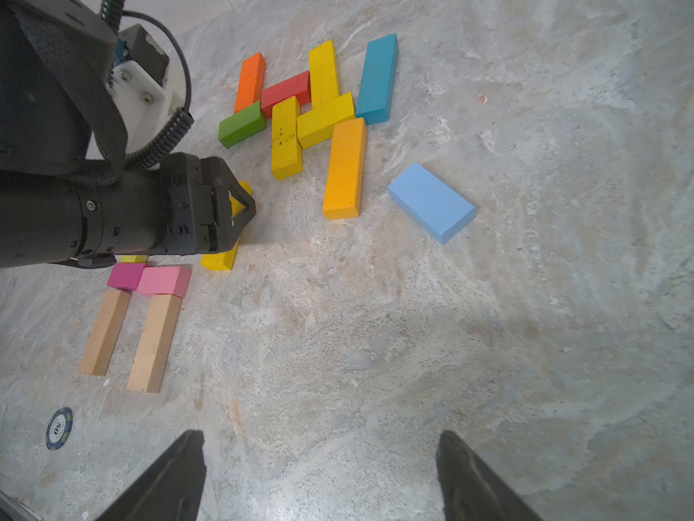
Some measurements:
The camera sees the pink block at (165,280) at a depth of 0.292 m.
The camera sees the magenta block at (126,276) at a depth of 0.319 m.
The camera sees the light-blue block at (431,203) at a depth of 0.224 m.
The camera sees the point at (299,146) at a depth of 0.303 m.
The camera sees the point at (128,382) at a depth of 0.258 m.
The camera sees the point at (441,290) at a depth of 0.213 m.
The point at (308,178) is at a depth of 0.296 m.
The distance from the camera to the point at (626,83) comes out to 0.228 m.
